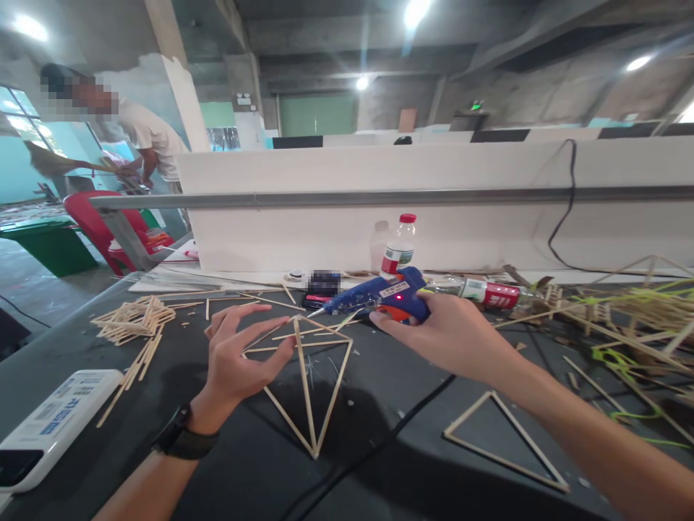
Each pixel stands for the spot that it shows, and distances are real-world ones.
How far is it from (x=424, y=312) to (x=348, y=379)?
215 millimetres

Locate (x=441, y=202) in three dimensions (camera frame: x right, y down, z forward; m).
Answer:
(0.228, -0.194, 0.632)

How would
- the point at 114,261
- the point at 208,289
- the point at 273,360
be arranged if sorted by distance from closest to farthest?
the point at 273,360 < the point at 208,289 < the point at 114,261

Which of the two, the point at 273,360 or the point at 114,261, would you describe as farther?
the point at 114,261

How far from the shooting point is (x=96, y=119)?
5193mm

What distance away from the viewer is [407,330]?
23.5 centimetres

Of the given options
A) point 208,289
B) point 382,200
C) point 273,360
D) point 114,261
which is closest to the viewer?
point 273,360

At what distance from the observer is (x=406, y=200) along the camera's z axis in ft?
2.032

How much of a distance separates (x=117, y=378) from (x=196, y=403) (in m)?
0.194

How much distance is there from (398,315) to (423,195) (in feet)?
1.610

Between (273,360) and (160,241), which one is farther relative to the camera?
(160,241)

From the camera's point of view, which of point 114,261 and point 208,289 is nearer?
point 208,289

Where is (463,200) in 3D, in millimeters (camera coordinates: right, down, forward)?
(285, -203, 647)

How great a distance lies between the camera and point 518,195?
2.167 ft

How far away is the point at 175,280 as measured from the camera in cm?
53.6

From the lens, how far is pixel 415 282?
0.243 meters

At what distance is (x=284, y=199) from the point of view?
532 millimetres

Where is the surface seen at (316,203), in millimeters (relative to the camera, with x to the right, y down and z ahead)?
(-80, -194, 576)

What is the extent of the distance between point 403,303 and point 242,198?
1.537 ft

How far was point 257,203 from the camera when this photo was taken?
510 mm

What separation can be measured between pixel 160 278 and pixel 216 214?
287mm

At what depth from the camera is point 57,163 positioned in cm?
111.4

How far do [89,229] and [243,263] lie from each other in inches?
59.53
